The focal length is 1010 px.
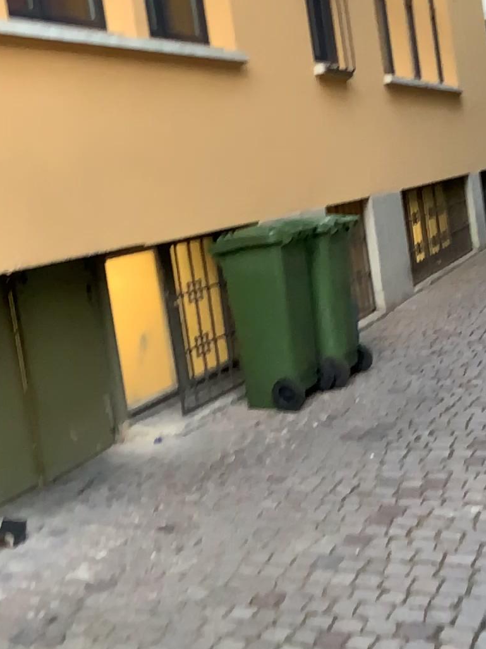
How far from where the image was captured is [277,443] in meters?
4.92

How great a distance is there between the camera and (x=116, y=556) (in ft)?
12.4

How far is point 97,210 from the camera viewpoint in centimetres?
491

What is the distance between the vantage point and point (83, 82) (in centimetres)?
485

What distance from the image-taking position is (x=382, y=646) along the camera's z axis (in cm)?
287

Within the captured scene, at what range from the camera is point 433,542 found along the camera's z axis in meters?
3.53

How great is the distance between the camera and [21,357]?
4.83 metres

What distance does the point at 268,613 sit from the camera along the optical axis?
3.16 metres
